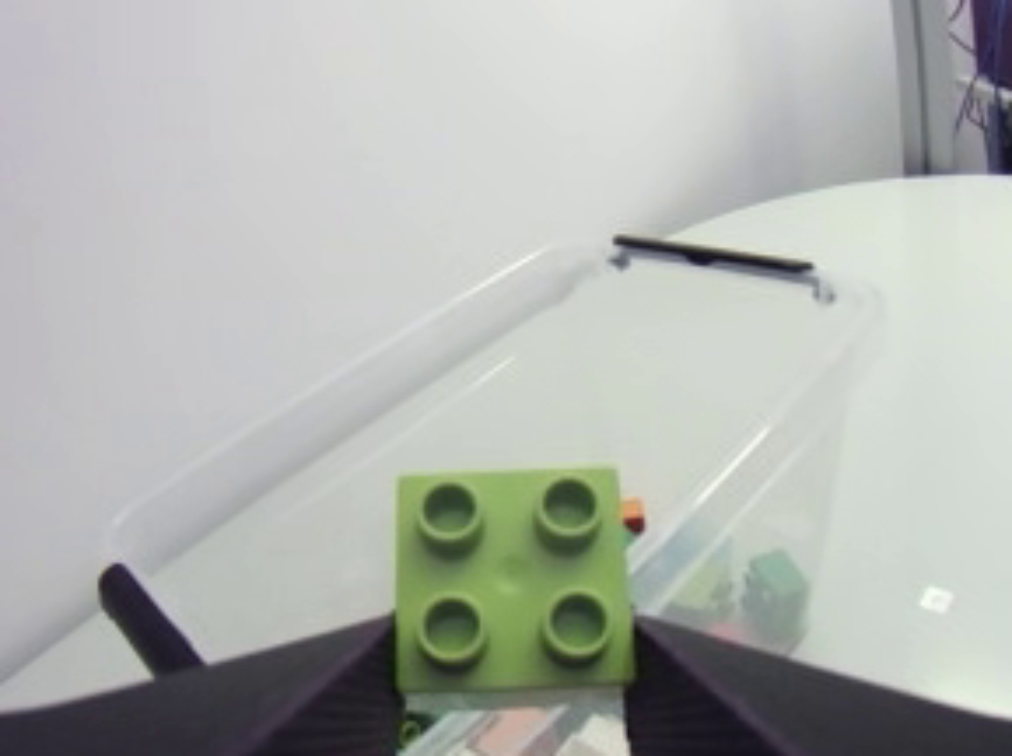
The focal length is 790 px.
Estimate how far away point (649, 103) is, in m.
0.83
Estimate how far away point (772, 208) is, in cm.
86.7
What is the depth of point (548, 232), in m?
0.77
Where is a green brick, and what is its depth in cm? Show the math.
Pixel: (516, 582)
Endpoints: (395, 590), (629, 583)
Size in the image = √((629 - 395)² + (590 - 583)²) = 234 px
Physical size ≈ 3.1 cm
Distance from the camera = focal length × physical size / size in the image = 790 × 3.1 / 234 = 10.5 cm
